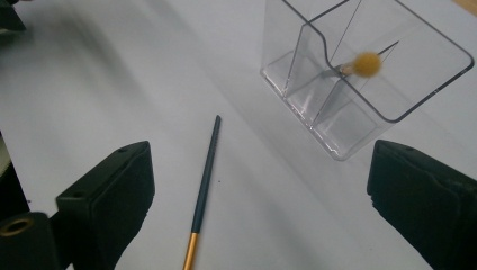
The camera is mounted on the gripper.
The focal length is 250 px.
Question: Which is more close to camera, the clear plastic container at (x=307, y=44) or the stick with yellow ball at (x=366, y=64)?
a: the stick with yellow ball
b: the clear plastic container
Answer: a

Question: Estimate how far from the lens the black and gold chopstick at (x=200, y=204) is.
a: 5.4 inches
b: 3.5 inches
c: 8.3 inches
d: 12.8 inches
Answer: c

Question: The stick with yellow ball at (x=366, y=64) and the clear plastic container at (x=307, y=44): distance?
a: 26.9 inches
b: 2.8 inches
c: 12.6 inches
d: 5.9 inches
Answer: b

